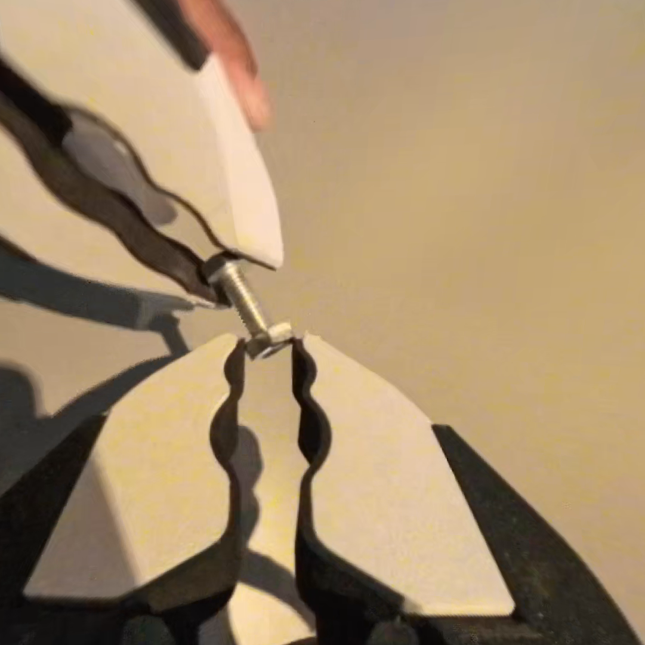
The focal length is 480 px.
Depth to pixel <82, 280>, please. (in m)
Its depth is about 0.187 meters.
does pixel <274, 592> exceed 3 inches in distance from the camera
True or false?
true
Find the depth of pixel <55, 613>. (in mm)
Around 53 millimeters.
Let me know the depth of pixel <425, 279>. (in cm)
It's roughly 26.6 centimeters from the lens.
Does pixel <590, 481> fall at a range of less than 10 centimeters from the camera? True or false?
false
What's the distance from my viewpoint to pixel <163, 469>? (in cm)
Roughly 7.6 centimeters.
